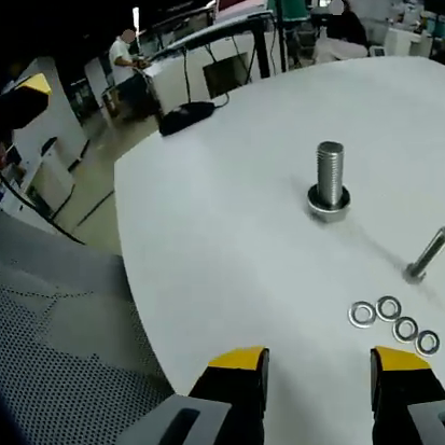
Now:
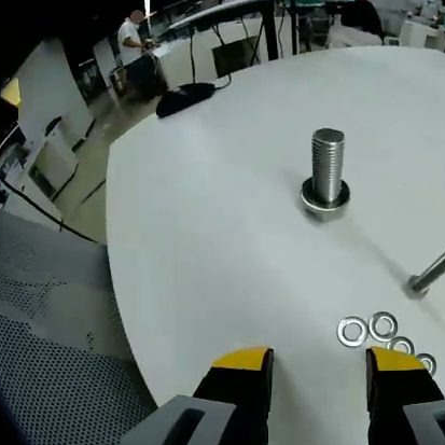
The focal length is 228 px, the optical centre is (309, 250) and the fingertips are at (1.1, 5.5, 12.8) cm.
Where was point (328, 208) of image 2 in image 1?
[331, 210]
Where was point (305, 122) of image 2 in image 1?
[304, 135]
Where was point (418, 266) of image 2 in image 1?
[414, 256]
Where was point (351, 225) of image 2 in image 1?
[353, 225]
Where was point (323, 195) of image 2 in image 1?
[327, 199]
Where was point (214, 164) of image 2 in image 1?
[223, 177]
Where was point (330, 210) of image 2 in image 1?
[333, 212]
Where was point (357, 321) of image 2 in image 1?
[365, 306]
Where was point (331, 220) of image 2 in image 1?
[334, 221]
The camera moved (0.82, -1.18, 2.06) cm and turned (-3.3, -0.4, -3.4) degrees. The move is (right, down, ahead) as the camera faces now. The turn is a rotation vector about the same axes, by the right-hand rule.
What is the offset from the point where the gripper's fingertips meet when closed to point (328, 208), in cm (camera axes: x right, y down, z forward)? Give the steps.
In image 1: (331, 210)
Lens distortion: small
With the camera's turn undone = (331, 210) rotated by (3.3, 0.4, 3.4) degrees = (336, 198)
Parallax in y = 198 − 208 = -10 px
Pixels from centre = 198 − 250 = -52 px
Depth = (focal length × move down − pixels from centre × move ahead) ÷ parallax = (228 × (-1.18) − (-52) × 2.06) ÷ (-10) = (-269.04 − (-107.12)) ÷ (-10) = -161.92 ÷ (-10) = 16.2 cm
Right of the camera = (x − centre x) × depth ÷ focal length = (328 − 309) × 16.2 ÷ 228 = 1.4 cm
Down from the camera = (y − centre y) × depth ÷ focal length = (208 − 250) × 16.2 ÷ 228 = -3.0 cm
Offset = (right, down, depth) − fingertips = (1.4, -3.0, 16.2) − (1.1, 5.5, 12.8) = (0.3, -8.5, 3.4) cm
If I closed now, would that point be between the fingertips? no
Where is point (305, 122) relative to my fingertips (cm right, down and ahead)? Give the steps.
In image 1: (304, 135)
Lens distortion: too large to triangulate
Estimated depth ≈ 23.4 cm
Right of the camera ≈ -0.4 cm
Down from the camera ≈ -14.7 cm
Offset = (right, down, depth) − fingertips = (-0.4, -14.7, 23.4) − (1.1, 5.5, 12.8) = (-1.5, -20.2, 10.6) cm
If I closed now, would that point be between the fingertips? no
